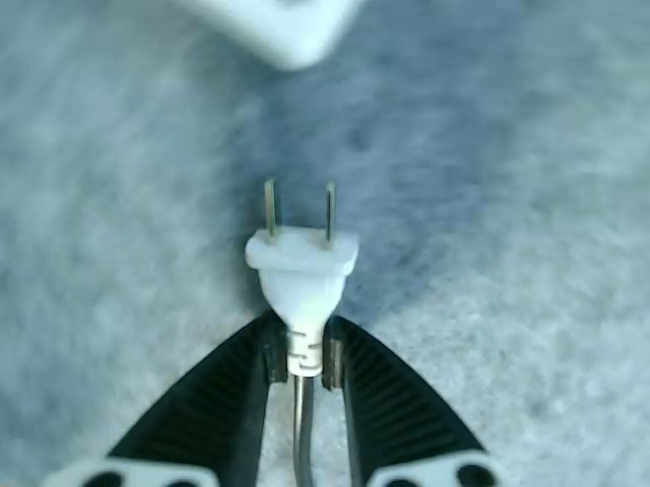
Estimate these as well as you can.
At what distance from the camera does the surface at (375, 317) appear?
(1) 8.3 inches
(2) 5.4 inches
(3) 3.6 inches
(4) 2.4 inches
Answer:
2
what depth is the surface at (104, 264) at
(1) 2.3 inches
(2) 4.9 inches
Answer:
2
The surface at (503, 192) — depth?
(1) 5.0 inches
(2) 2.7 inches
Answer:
1
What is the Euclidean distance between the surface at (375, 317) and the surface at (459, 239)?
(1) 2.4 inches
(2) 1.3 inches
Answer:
2
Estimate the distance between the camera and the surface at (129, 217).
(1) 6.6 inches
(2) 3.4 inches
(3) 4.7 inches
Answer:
3
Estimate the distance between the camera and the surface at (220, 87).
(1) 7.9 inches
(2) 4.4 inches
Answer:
2
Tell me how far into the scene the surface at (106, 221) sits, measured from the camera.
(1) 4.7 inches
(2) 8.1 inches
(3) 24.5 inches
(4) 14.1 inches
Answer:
1
